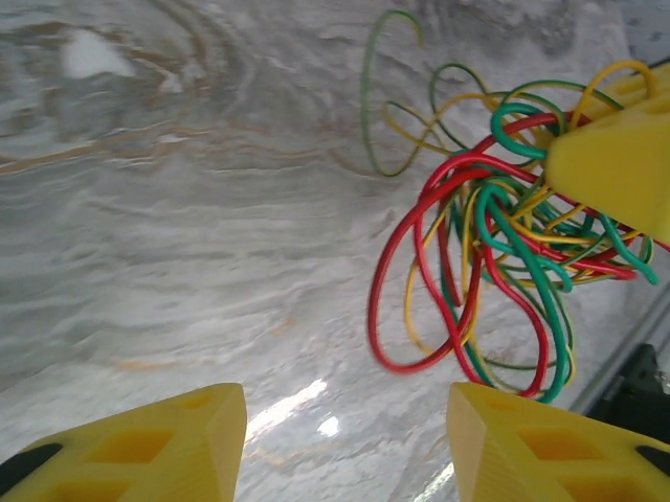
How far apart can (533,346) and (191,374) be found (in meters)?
0.25

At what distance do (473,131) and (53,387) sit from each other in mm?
271

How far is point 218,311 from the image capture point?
0.17 m

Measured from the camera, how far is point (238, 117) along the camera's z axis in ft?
0.59

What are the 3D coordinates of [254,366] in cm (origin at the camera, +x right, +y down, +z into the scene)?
(-3.6, 4.9, 17.4)

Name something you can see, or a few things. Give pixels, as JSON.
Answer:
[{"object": "cables", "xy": [481, 241]}]

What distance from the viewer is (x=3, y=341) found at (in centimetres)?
12.6

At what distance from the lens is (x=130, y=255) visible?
149 millimetres

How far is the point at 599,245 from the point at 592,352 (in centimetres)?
28.6

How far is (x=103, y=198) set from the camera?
145mm

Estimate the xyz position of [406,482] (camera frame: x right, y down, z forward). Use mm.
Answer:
(36, 124, 219)

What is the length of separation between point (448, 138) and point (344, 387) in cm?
16.9

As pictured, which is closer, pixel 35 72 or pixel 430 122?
pixel 35 72

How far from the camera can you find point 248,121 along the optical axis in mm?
182

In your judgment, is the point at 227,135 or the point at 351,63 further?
the point at 351,63

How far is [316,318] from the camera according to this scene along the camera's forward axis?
194 millimetres

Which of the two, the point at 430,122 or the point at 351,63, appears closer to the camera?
the point at 351,63

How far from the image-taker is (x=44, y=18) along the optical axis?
0.14 metres
